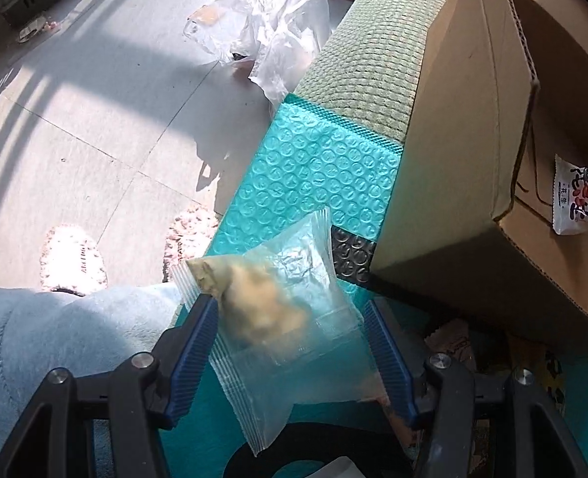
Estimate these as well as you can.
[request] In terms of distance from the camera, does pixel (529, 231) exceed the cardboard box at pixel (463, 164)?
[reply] Yes.
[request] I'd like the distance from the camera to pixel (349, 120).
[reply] ~16.3 centimeters.
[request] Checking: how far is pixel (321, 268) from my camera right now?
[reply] ~13.5 centimeters.
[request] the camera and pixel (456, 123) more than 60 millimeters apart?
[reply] Yes.
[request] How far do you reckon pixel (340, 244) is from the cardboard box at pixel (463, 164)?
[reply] ~7.5 centimeters.
